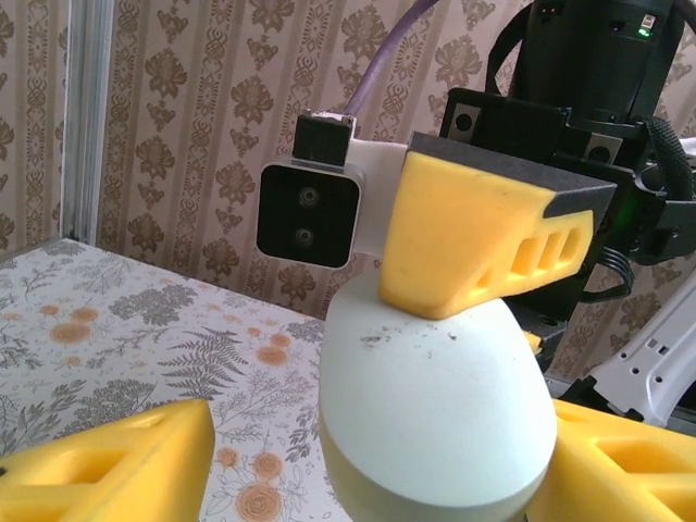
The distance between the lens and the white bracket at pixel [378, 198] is 18.6cm.
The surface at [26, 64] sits 57.1cm from the camera.
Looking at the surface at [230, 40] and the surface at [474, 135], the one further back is the surface at [230, 40].
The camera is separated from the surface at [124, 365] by 47.1cm.
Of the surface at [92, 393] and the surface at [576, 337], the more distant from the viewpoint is the surface at [576, 337].
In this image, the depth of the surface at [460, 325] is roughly 8.2cm.
